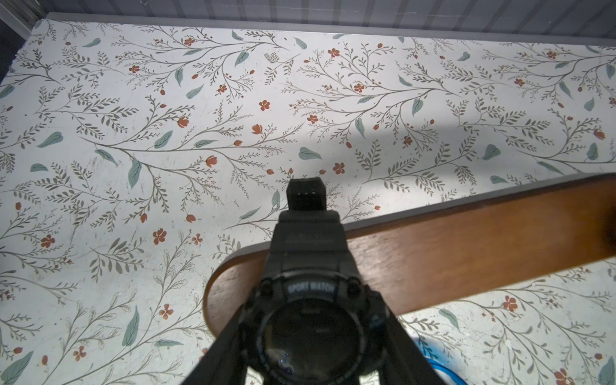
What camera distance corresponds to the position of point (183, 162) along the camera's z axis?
0.941 feet

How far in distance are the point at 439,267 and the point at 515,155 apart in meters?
0.310

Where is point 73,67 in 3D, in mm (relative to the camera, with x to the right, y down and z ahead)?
(-361, -179, 332)

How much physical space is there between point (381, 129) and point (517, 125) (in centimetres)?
20.4

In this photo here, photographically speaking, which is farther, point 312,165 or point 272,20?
point 272,20

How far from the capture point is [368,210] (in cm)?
27.3

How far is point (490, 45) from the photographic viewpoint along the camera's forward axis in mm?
366

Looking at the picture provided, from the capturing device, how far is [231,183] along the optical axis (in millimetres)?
279

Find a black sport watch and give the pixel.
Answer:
(310,299)

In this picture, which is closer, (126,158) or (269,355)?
(269,355)

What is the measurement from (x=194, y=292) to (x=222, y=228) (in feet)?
0.233

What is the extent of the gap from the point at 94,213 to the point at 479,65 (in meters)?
0.590

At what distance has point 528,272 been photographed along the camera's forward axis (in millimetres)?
113

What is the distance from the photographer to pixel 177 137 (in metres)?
0.298

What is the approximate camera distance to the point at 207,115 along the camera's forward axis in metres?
0.310

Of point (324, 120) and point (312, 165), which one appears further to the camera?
point (324, 120)

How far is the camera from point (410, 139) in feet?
1.001

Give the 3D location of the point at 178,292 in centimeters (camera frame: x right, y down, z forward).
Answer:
(-14.4, 10.4, 23.9)
